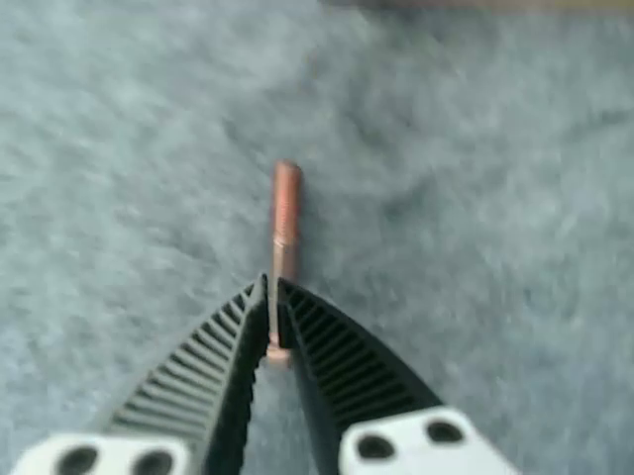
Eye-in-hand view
What's the distance to the spot at pixel (214,266) from the camera position in cm? Leave out the unit. 16.0
Between the spot at pixel (214,266) and the bolt at (285,208), what's the distance in cm? Leave out the unit. 3.3
Would you say the spot at pixel (95,455) or the spot at pixel (244,30) is farther from the camera? spot at pixel (244,30)
The bolt at (285,208): more than 32 cm from the lens or not? Write 1 for yes and 0 for no. 0
Work out how far the spot at pixel (103,188) is from the camera's viewpoint. Answer in cm. Leave out the unit. 16.1
